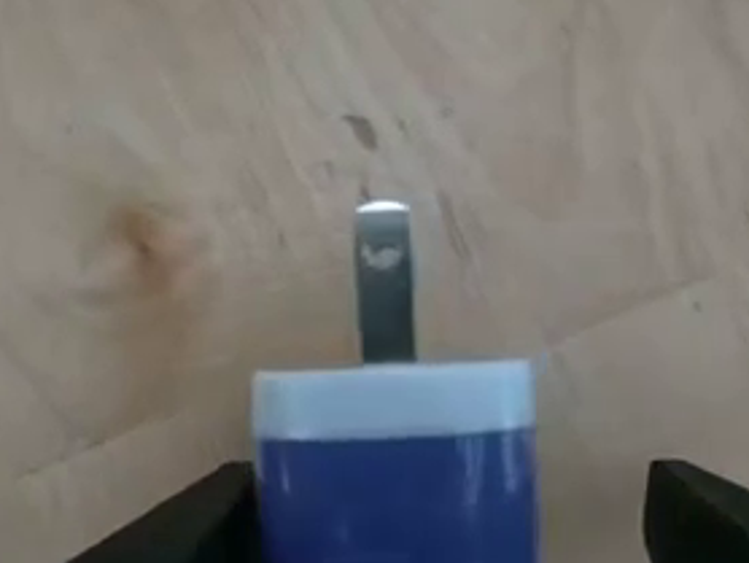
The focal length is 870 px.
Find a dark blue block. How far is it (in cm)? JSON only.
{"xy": [397, 532], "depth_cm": 8.5}
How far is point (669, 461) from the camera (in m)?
0.104
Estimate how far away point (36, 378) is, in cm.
10.8
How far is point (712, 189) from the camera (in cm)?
11.2
